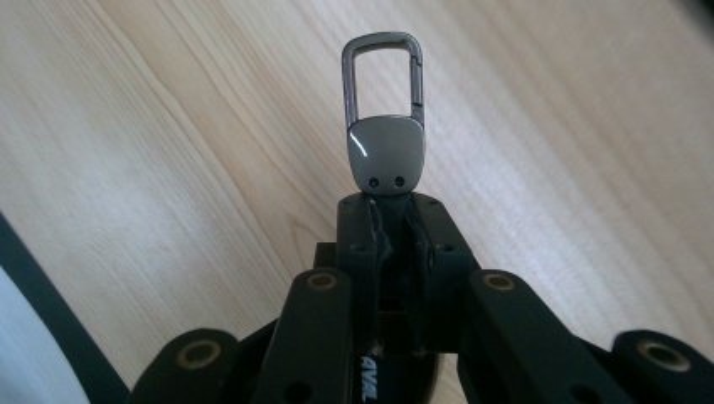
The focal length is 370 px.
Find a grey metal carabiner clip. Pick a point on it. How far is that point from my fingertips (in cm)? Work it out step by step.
Where the fingertips would meet: at (385, 223), depth ~ 11.2 cm
Grey metal carabiner clip: at (384, 138), depth ~ 8.1 cm
Forward = object depth - fingertip depth = 8.1 - 11.2 = -3.1 cm
Right of the fingertips ~ -0.3 cm
Down from the fingertips ~ -2.0 cm
Distance = sqrt(forward**2 + right**2 + down**2) = sqrt((-3.1)**2 + (-0.3)**2 + (-2.0)**2) = 3.7 cm
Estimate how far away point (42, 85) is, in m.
0.158
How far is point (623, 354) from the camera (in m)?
0.055
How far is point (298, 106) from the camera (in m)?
0.160
